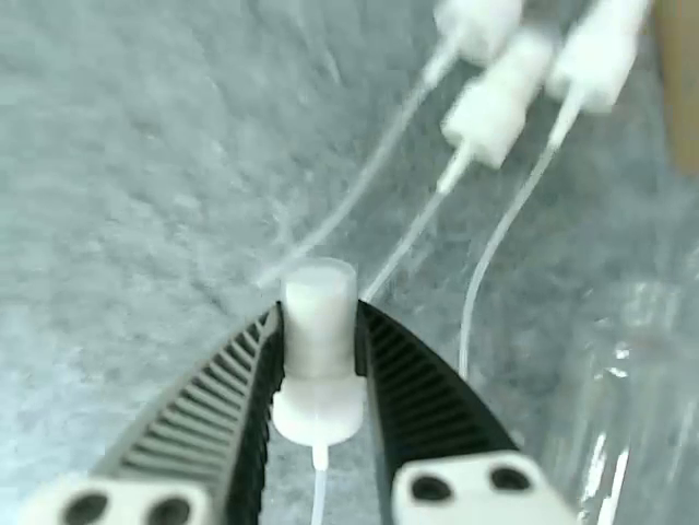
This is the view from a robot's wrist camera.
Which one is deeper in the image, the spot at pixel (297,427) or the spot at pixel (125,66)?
the spot at pixel (125,66)
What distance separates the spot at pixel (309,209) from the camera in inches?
6.7 inches
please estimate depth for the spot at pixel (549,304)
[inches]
6.9 inches
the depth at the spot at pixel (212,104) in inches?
6.5 inches
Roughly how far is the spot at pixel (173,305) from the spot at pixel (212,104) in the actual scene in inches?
2.9 inches
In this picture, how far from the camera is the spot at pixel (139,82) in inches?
6.6 inches
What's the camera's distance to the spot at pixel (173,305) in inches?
7.1 inches
